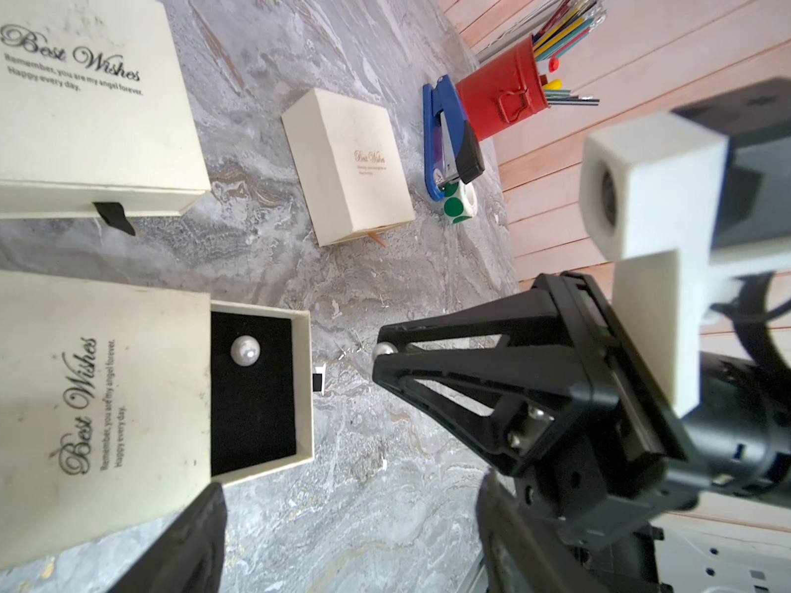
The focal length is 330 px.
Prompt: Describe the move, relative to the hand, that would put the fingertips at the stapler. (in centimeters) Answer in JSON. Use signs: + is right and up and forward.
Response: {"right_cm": 12, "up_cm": 7, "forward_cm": 36}

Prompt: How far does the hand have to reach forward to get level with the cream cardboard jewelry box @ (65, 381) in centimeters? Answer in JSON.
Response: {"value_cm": 2}

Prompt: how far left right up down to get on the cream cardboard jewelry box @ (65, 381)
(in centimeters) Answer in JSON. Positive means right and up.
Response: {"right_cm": -9, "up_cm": 2}

